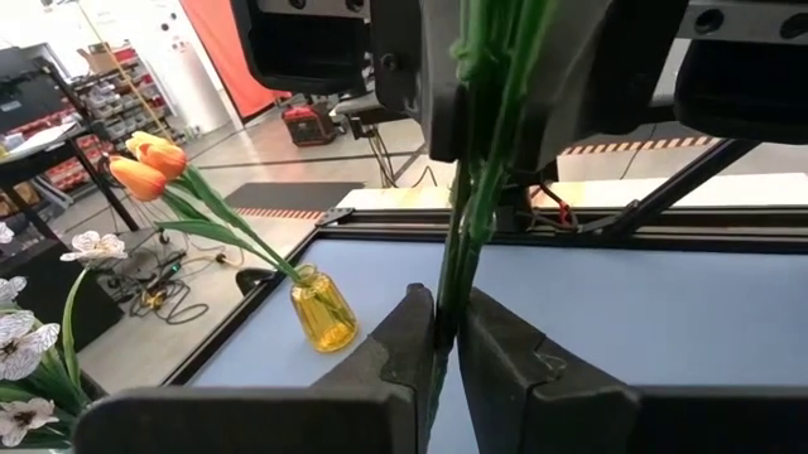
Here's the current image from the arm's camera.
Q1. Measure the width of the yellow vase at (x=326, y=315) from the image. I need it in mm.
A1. Maybe 56 mm.

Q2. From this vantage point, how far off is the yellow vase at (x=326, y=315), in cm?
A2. The camera is 50.2 cm from the yellow vase at (x=326, y=315).

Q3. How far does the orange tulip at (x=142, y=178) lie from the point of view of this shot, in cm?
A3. The depth is 34.9 cm.

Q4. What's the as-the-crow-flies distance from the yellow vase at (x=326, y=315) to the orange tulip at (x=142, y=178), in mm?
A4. That's roughly 250 mm.

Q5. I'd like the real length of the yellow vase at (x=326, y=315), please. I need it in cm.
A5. I'd guess 11.5 cm.

